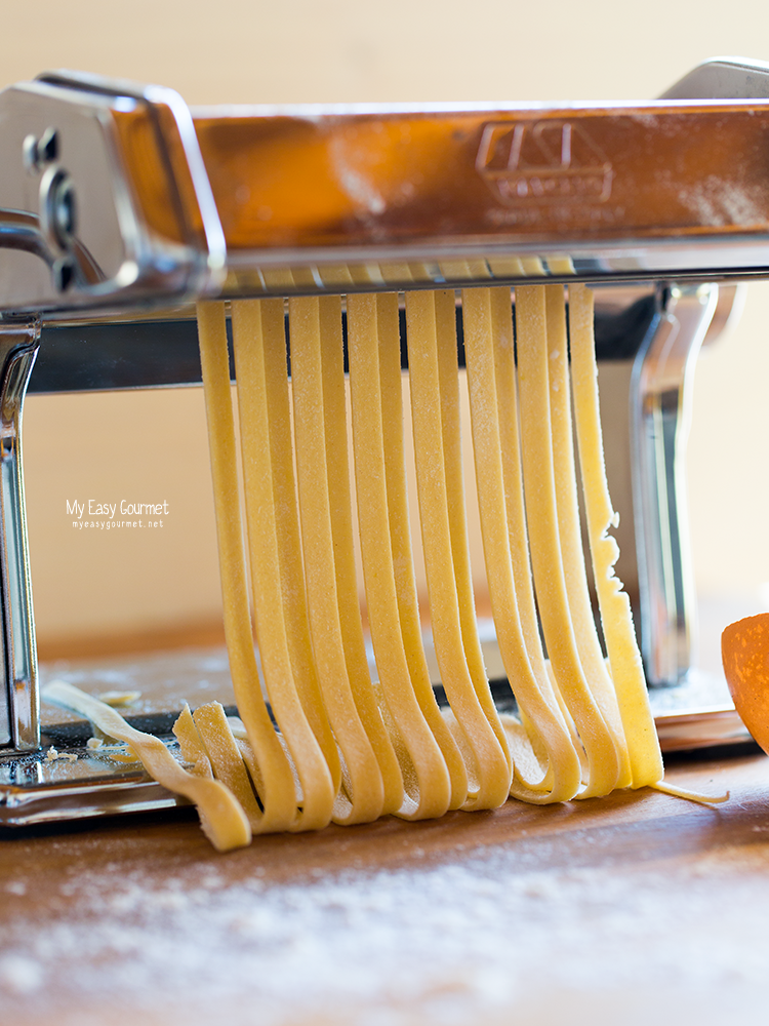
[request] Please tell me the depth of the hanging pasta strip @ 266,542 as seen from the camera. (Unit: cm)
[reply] 33.4cm
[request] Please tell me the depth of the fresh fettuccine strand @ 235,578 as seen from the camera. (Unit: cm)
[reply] 33.3cm
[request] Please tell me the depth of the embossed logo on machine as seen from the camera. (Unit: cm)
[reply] 29.3cm
